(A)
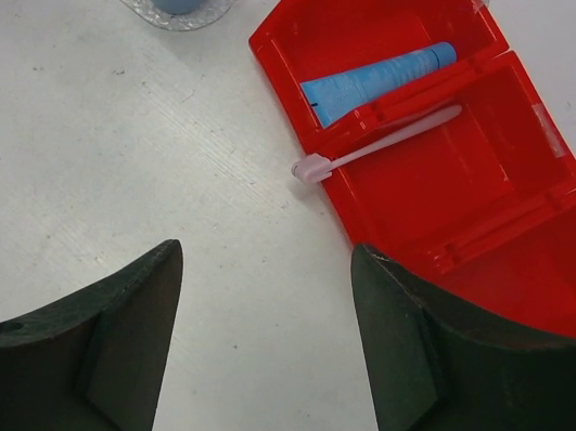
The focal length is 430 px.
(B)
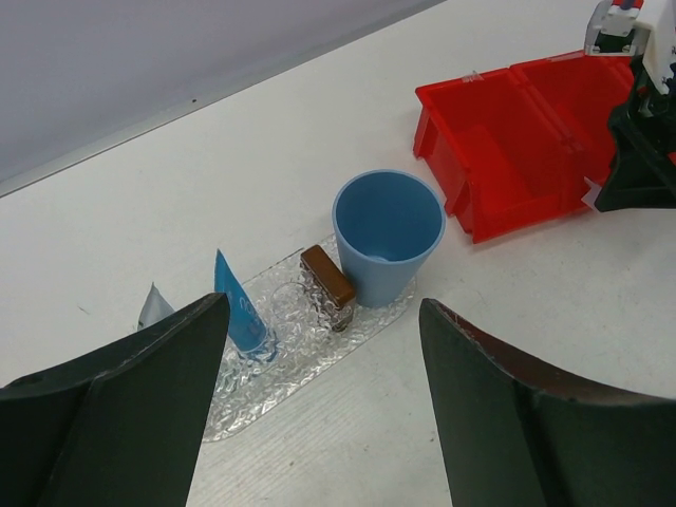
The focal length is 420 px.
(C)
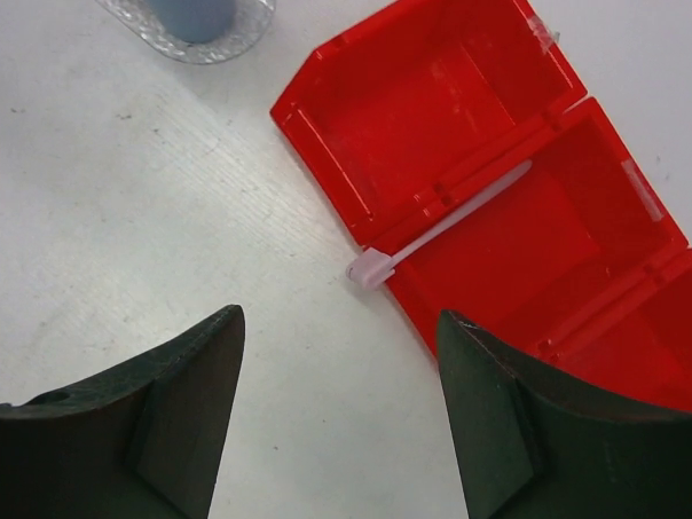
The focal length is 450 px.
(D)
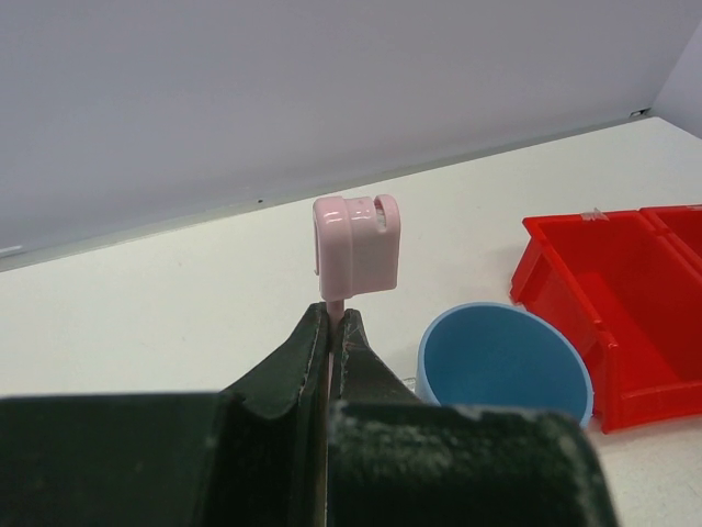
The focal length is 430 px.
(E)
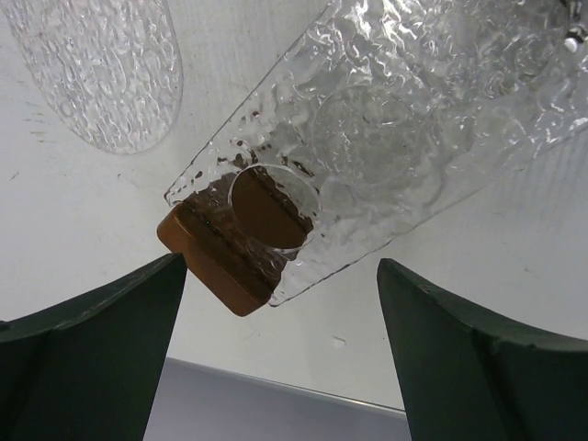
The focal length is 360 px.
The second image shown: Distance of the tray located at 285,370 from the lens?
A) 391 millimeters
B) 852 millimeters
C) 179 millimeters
A) 391 millimeters
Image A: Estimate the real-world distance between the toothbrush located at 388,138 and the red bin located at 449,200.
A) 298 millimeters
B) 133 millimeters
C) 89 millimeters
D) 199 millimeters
C) 89 millimeters
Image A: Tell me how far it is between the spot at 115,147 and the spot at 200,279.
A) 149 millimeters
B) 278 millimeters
A) 149 millimeters
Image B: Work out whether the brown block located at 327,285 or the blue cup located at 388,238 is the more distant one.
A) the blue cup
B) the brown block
A) the blue cup
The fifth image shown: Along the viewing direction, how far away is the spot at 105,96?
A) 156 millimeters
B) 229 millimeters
B) 229 millimeters
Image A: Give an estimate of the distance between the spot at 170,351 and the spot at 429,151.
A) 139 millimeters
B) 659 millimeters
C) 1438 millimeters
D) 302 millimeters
D) 302 millimeters
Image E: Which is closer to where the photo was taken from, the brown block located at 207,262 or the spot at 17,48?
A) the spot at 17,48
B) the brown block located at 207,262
B) the brown block located at 207,262
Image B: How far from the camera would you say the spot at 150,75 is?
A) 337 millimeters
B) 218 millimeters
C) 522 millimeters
C) 522 millimeters
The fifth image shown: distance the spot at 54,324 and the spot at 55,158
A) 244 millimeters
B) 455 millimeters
A) 244 millimeters
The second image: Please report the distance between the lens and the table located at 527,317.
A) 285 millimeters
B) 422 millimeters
B) 422 millimeters
